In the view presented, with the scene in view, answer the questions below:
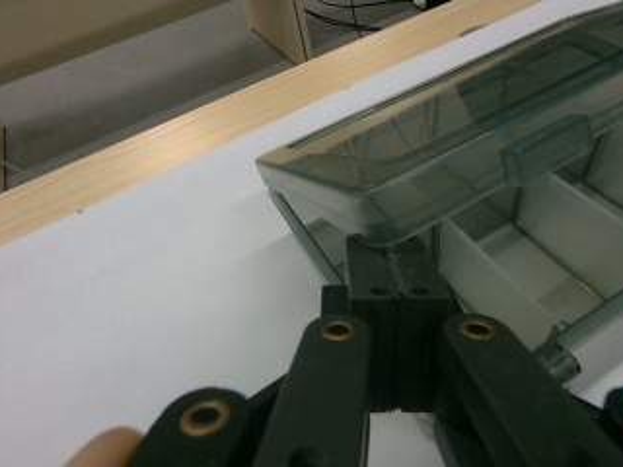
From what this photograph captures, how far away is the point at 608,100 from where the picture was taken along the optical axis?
108 mm

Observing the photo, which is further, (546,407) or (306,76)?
(306,76)

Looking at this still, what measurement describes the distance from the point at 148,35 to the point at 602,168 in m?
2.455

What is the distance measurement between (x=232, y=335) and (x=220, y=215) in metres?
0.081

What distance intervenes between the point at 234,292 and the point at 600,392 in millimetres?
163

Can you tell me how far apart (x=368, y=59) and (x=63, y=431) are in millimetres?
347

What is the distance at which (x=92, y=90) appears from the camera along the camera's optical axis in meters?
1.942

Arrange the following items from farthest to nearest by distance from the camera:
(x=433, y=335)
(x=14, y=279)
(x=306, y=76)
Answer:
(x=306, y=76) > (x=14, y=279) > (x=433, y=335)

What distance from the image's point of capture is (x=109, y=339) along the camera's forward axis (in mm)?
212

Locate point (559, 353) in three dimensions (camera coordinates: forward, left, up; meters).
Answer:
(0.113, -0.070, -0.034)

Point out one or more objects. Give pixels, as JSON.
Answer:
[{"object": "lid", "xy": [479, 117]}]

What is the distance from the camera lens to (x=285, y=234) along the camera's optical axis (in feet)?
0.764

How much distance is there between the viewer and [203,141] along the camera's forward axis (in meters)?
0.348

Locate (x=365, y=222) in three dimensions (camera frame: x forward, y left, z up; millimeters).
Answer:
(95, -12, 2)

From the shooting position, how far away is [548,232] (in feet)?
0.592

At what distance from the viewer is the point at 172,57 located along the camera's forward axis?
6.647 ft

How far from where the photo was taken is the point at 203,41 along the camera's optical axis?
2073 mm

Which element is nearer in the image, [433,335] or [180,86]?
[433,335]
